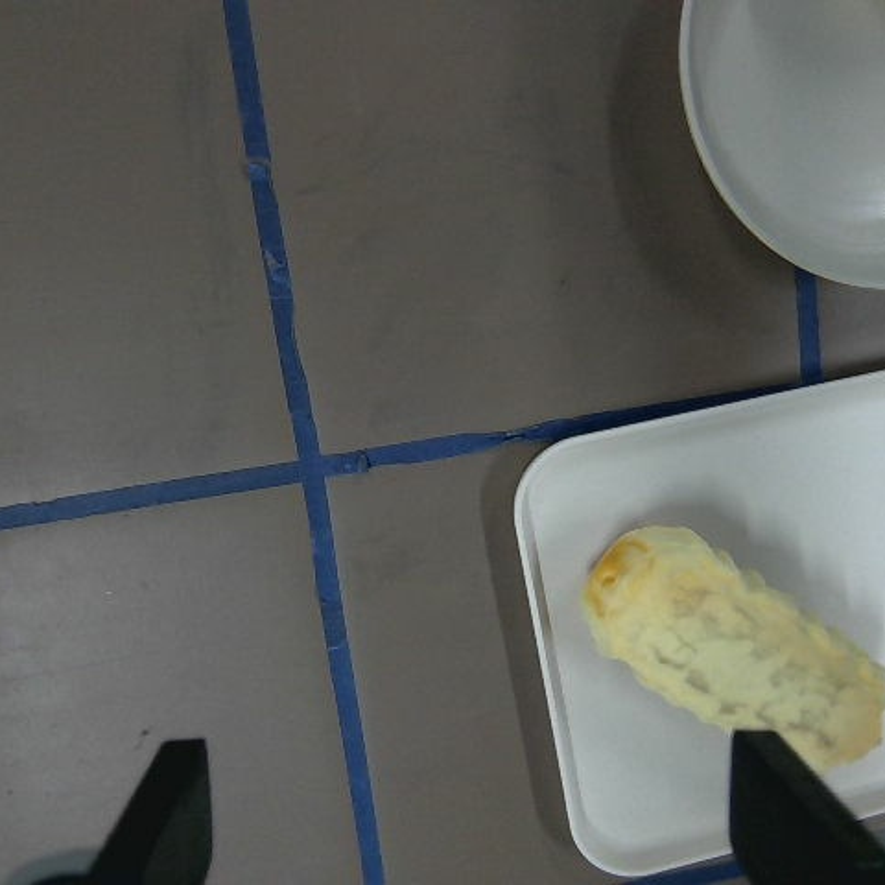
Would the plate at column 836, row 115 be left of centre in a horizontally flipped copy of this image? yes
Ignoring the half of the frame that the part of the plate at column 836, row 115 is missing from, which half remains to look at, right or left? right
